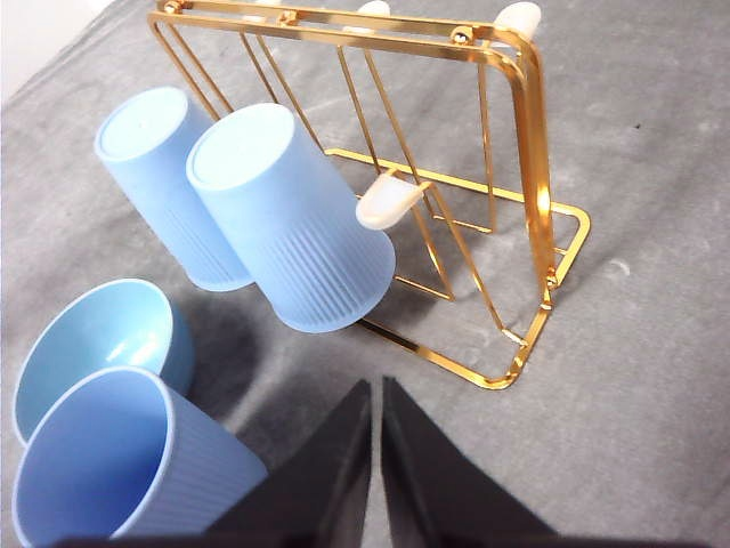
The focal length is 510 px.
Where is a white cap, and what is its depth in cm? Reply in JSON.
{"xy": [390, 201], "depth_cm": 19.3}
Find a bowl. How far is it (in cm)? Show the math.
Position in the image: (103, 336)
Endpoints: (18, 377), (186, 326)
Apparent span = sqrt((186 - 18)^2 + (377 - 326)^2) = 176 px
True span ≈ 11.9 cm
Distance from the camera = focal length * true span / apparent span = 510 * 11.9 / 176 = 34.5 cm
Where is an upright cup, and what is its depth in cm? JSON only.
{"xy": [115, 469], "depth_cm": 27.7}
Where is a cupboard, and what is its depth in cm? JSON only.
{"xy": [537, 228], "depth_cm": 24.1}
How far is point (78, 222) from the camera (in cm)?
51.6
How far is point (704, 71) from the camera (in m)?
0.36
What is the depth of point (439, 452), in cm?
8.6
